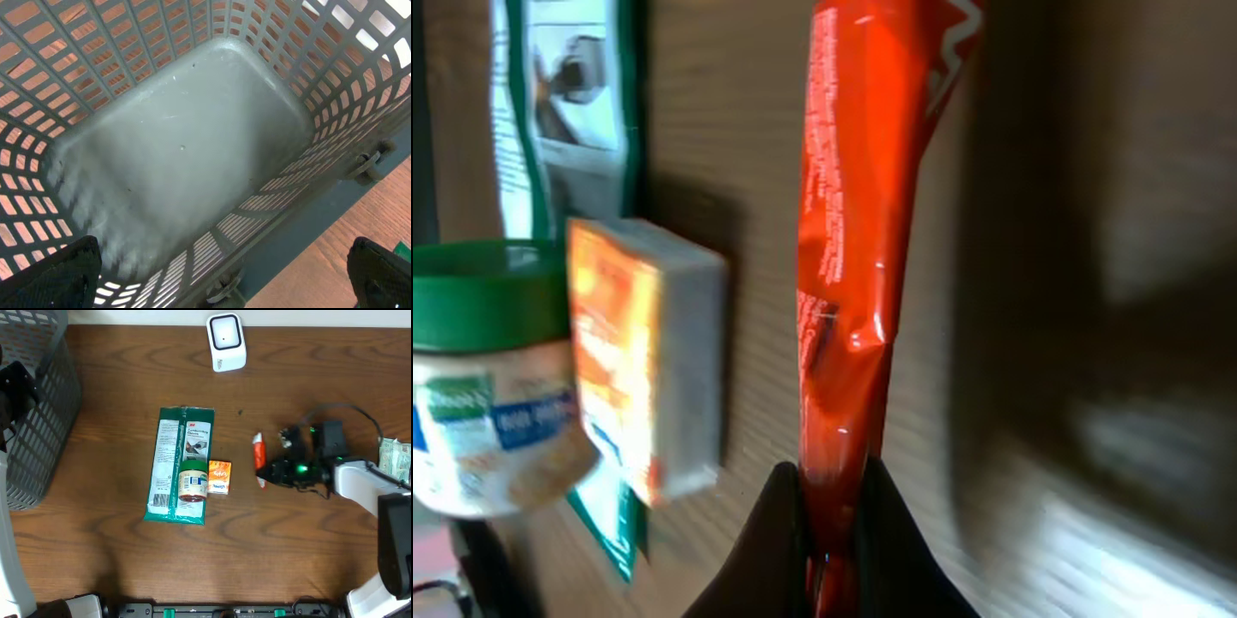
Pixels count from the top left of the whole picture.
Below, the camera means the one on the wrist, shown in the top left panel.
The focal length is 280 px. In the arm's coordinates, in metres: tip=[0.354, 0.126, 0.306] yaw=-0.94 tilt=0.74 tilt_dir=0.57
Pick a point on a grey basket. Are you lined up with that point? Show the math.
Grey basket: pixel (204, 128)
Going straight down, the gripper lands at: (207, 240)
Error right in the image ≈ -0.009 m
Error up in the image ≈ 0.157 m
Image right, in the arm's axes = (cos(yaw), sin(yaw)) = (cos(-0.94), sin(-0.94)) = (0.590, -0.808)
Image up, in the arm's axes = (-sin(yaw), cos(yaw)) = (0.808, 0.590)
Move = error right * image right + error up * image up = -0.009 * (0.590, -0.808) + 0.157 * (0.808, 0.590) = (0.122, 0.100) m
New position = tip + move = (0.354, 0.126) + (0.122, 0.100) = (0.476, 0.226) m
Length of the move = sqrt(0.122^2 + 0.100^2) = 0.158 m
Lined up (within 0.02 m)? 0.158 >= 0.02, so no
